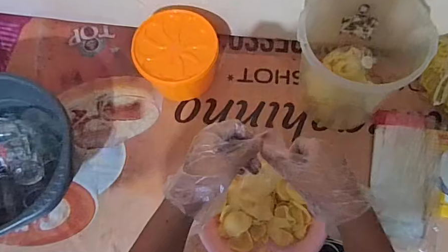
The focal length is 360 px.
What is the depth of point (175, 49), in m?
0.807
